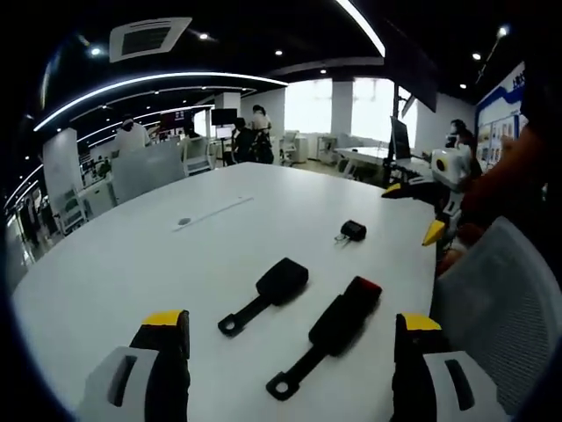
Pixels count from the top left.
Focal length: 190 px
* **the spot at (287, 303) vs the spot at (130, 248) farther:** The spot at (130, 248).
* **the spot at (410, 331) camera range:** 6.7 centimetres.
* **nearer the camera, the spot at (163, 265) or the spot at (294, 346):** The spot at (294, 346).
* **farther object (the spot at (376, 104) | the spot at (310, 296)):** The spot at (376, 104).
